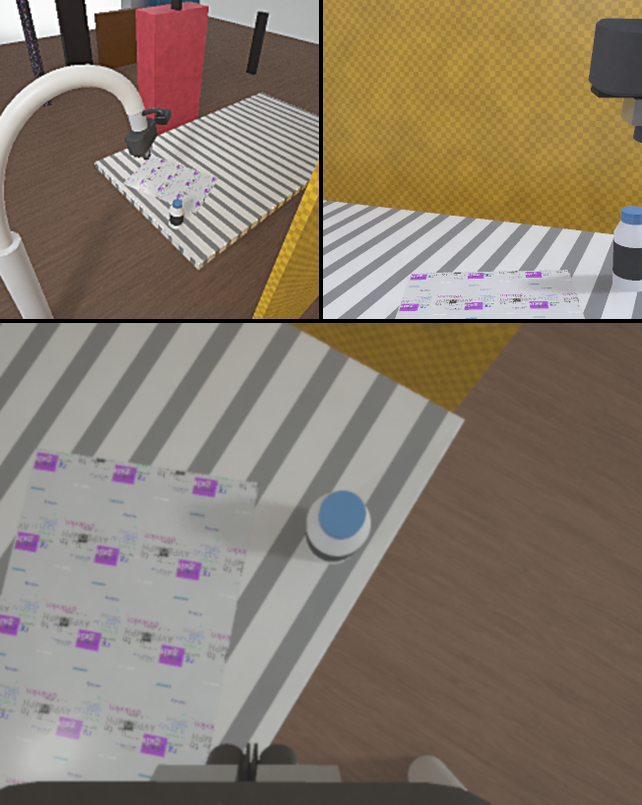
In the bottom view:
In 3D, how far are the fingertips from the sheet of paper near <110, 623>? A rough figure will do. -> about 26 cm
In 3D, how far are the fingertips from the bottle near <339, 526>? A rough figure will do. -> about 16 cm
